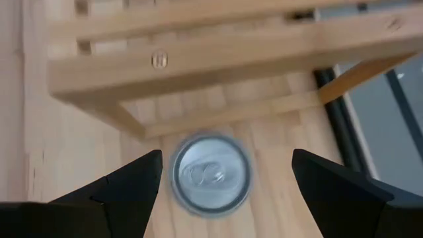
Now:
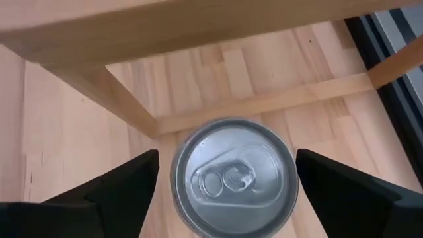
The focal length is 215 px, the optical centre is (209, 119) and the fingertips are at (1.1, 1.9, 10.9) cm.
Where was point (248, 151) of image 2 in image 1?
[221, 155]
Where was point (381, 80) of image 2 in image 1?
[326, 98]
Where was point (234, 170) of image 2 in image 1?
[211, 168]
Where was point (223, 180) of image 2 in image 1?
[203, 174]
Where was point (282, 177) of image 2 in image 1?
[242, 172]
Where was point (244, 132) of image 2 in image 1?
[218, 143]
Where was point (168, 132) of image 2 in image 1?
[154, 136]
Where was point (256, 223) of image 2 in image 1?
[225, 201]
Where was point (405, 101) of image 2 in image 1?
[342, 116]
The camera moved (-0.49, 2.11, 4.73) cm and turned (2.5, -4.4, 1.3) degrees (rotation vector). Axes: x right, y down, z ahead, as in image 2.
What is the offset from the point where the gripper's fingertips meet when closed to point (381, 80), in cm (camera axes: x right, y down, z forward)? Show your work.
Same point in image 1: (326, 98)
Lens distortion: small
Without the rotation = (326, 98) rotated by (-2.5, 4.4, -1.3) degrees = (347, 104)
Shift in x = 347 - 381 = -34 px
Pixels from centre = 347 - 209 = 138 px
Depth = (focal length * move right - pixels from centre * move ahead) / shift = (215 * (-0.49) - 138 * 4.73) / (-34) = (-105.35 - 652.74) / (-34) = -758.09 / (-34) = 22.3 cm
Right of the camera ~ 18.0 cm
Down from the camera ~ -4.1 cm
Offset = (right, down, depth) - fingertips = (18.0, -4.1, 22.3) - (1.1, 1.9, 10.9) = (16.9, -6.0, 11.4) cm
If I closed now, would that point be between the fingertips? no
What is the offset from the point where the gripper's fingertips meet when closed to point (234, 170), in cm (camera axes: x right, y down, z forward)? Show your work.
Same point in image 1: (211, 168)
Lens distortion: small
Without the rotation = (211, 168) rotated by (-2.5, 4.4, -1.3) degrees = (229, 178)
Shift in y = 178 - 170 = 8 px, too small to triangulate
Depth ~ 9.9 cm
Right of the camera = (x - centre x) * depth / focal length = (234 - 209) * 9.9 / 215 = 1.2 cm
Down from the camera = (y - centre y) * depth / focal length = (170 - 119) * 9.9 / 215 = 2.3 cm
Offset = (right, down, depth) - fingertips = (1.2, 2.3, 9.9) - (1.1, 1.9, 10.9) = (0.1, 0.4, -1.0) cm
If I closed now, would that point be between the fingertips? yes
